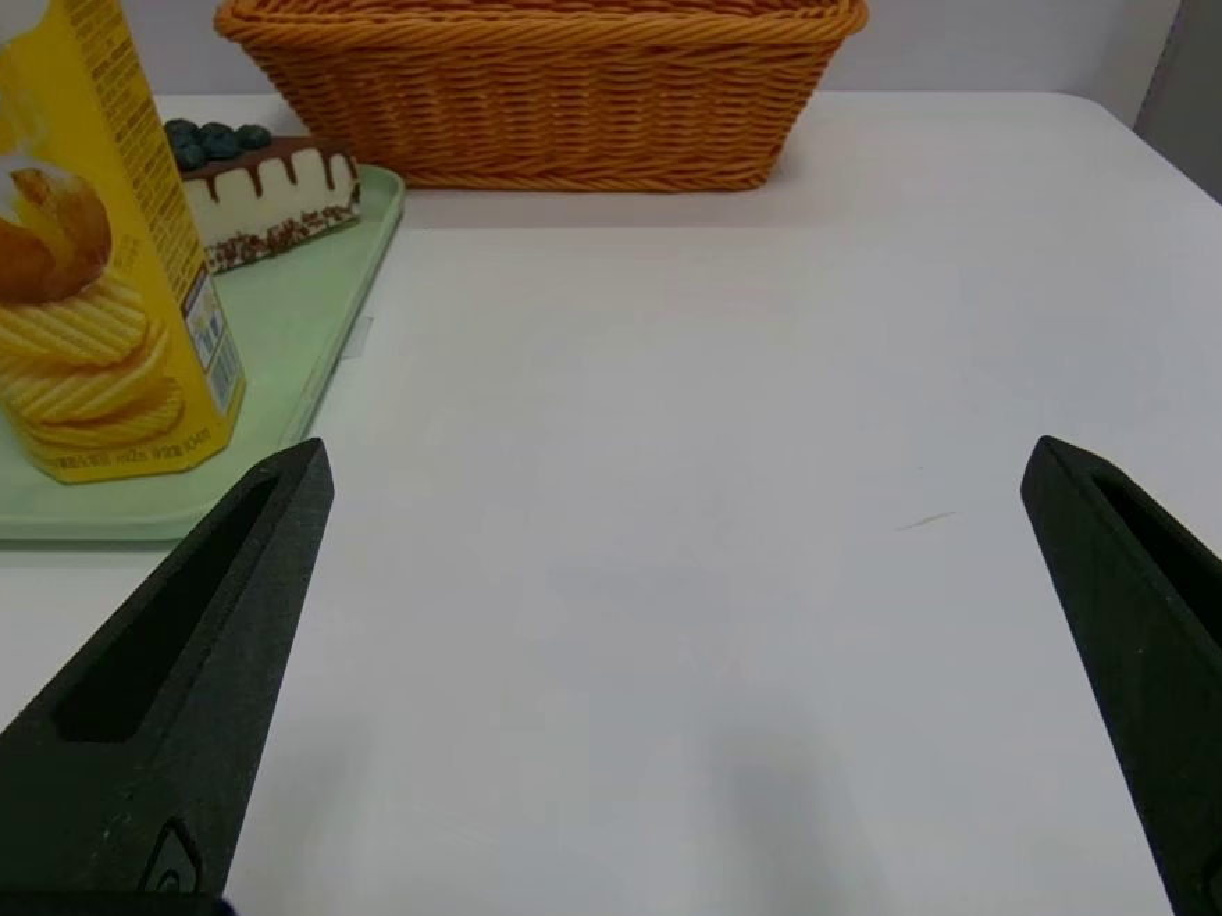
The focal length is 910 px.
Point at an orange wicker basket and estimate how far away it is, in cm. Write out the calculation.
Location: (562, 95)
Opposite edges: (282, 95), (809, 95)
Size in pixels = 809 − 282 = 527 px
Actual size ≈ 24.5 cm
Distance from the camera = focal length × actual size / size in pixels = 910 × 24.5 / 527 = 42.3 cm
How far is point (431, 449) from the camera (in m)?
0.30
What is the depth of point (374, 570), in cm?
26.0
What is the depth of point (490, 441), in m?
0.30
